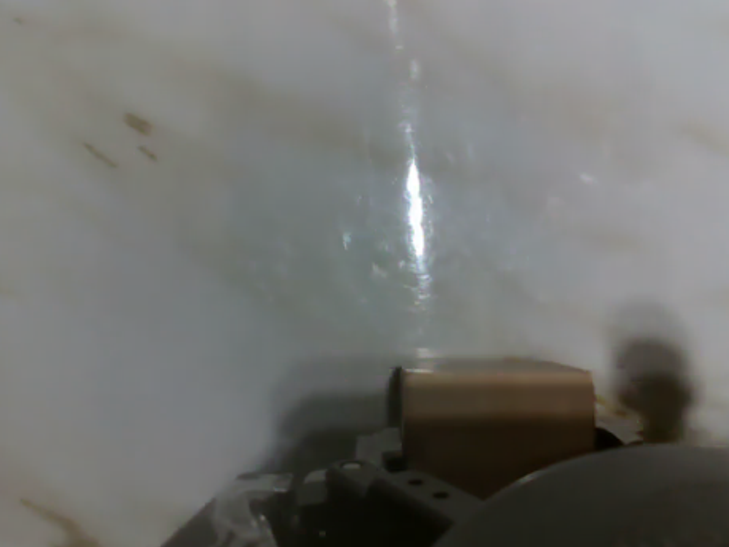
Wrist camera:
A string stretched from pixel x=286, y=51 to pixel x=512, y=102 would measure 80 millimeters.
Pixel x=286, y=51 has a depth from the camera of 250 millimeters.
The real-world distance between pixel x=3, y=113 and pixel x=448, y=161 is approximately 154 millimeters.
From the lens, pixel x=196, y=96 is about 248 millimeters away.
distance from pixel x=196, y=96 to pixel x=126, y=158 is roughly 32 millimeters
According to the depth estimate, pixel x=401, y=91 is 248 millimeters from the camera.
